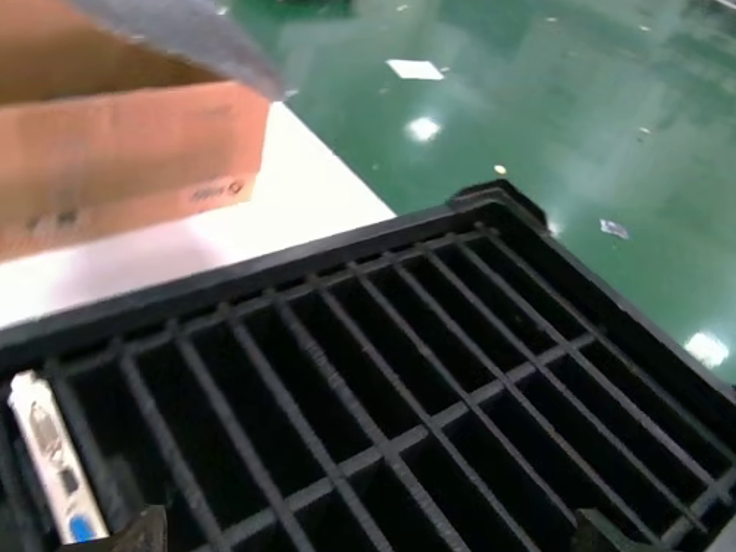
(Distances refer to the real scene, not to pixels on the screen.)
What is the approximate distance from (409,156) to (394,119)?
0.28 meters

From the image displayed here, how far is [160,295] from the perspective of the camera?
0.37 metres

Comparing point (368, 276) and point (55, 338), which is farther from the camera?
point (368, 276)

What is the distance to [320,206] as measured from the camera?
734mm

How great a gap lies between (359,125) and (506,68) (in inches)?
51.27

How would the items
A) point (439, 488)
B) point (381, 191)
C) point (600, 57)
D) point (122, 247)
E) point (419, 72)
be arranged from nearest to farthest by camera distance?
point (439, 488) → point (122, 247) → point (381, 191) → point (419, 72) → point (600, 57)

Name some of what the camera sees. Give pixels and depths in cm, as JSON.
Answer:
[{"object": "graphics card", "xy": [50, 464], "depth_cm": 27.8}]

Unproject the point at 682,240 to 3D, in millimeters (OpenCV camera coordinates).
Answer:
(1288, -148, 2425)

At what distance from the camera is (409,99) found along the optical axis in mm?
2678

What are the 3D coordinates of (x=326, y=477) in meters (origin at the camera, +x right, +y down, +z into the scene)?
(-0.025, 0.120, 0.341)

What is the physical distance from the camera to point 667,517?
1.290 feet

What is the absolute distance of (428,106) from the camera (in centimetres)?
267.8

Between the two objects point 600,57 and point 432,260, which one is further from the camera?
point 600,57

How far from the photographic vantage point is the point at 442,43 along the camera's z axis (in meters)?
3.29

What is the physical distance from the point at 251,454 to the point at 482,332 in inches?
8.81

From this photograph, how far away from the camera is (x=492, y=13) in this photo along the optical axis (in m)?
3.90

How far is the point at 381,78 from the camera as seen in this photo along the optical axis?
2762 millimetres

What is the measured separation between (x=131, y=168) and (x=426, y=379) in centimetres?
35.6
